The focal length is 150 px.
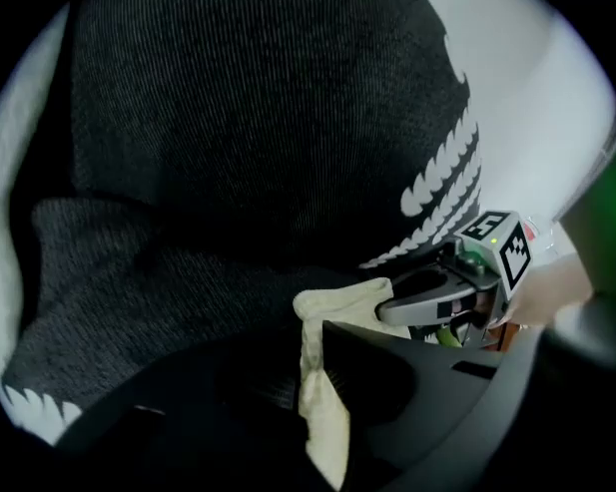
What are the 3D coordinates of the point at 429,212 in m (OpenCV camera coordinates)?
(0.148, -0.041, 0.151)

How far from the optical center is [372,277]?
238mm

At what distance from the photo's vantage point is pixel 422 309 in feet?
0.389

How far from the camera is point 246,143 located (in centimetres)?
7.1

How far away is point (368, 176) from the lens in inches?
4.08

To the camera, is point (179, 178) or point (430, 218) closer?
point (179, 178)

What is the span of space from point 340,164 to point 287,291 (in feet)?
0.390

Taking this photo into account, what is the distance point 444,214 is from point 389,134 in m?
0.159

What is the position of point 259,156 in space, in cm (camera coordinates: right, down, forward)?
(-2.9, -5.3, 7.8)

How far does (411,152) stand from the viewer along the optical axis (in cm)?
9.4

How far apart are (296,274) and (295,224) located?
6.0 cm

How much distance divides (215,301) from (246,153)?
101 mm

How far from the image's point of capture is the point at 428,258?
0.247 meters

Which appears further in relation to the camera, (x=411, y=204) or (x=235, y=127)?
(x=411, y=204)

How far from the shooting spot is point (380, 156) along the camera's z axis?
93 mm

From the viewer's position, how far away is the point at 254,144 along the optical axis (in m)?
0.073

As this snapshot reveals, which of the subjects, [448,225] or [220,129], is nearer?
[220,129]
